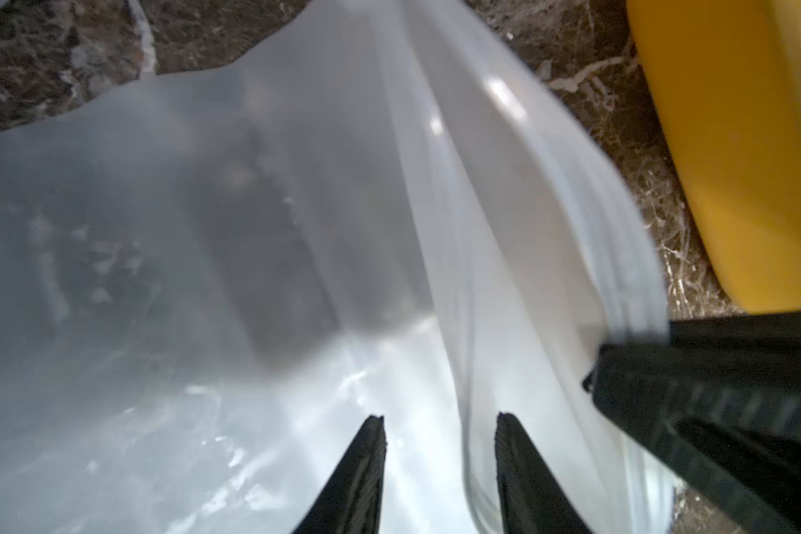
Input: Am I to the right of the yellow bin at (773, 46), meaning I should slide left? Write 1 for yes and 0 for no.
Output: 0
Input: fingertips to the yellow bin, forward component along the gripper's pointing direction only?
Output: 71 mm.
